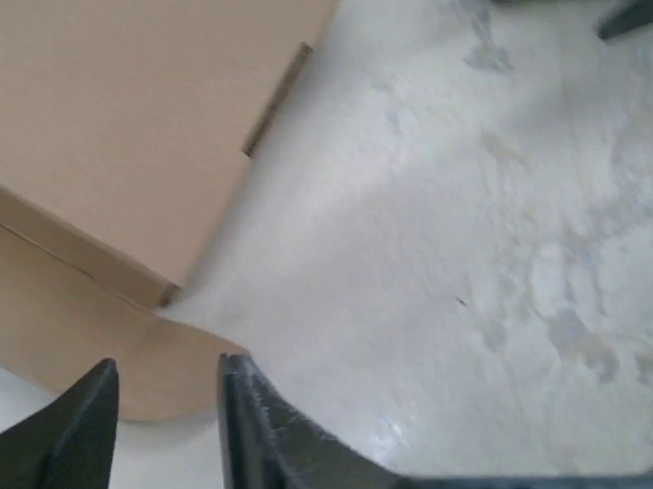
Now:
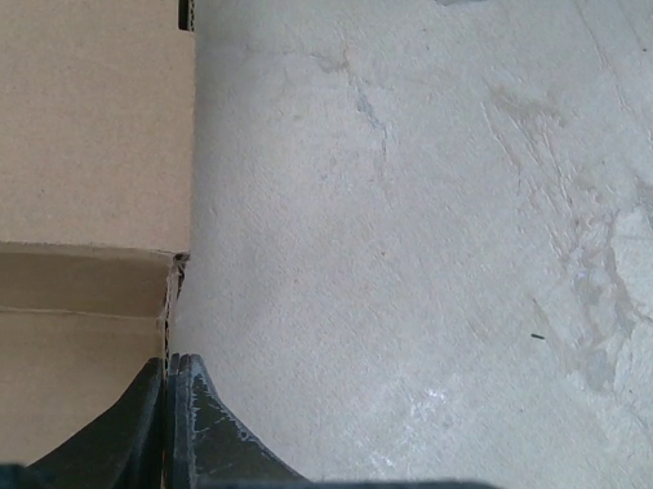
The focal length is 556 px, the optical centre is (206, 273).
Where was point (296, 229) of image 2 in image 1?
[324, 184]
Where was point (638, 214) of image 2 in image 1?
[557, 247]
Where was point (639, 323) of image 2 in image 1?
[533, 315]
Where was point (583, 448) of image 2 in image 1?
[468, 379]
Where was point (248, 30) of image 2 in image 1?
[331, 46]
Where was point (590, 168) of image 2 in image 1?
[536, 207]
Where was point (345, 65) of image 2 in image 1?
[389, 87]
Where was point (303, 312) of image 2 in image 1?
[313, 237]
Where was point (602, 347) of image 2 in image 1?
[502, 322]
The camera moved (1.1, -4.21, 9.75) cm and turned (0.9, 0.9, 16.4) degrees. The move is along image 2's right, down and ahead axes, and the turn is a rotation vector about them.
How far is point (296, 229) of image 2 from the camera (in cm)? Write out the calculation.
Same point in image 1: (324, 184)
Lens distortion: small
With the camera's turn undone = (324, 184) rotated by (-0.9, -0.9, -16.4) degrees = (286, 165)
Disparity in y = 165 - 229 = -64 px
Pixels from centre = 165 - 273 = -108 px
Depth = (focal length * move down - pixels from centre * move ahead) / disparity = (556 * (-4.21) - (-108) * 9.75) / (-64) = (-2340.76 - (-1053)) / (-64) = -1287.76 / (-64) = 20.1 cm
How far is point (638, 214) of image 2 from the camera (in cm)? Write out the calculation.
Same point in image 1: (557, 247)
Lens distortion: too large to triangulate
Depth: about 22.2 cm
